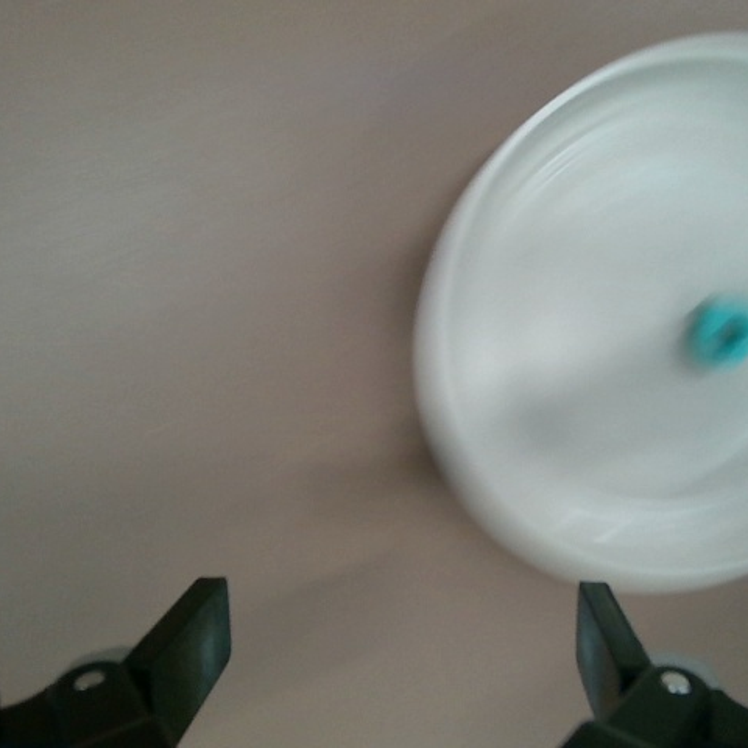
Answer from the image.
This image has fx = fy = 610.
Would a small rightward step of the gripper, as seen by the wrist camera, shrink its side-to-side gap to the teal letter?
yes
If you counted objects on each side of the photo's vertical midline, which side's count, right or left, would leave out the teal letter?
left
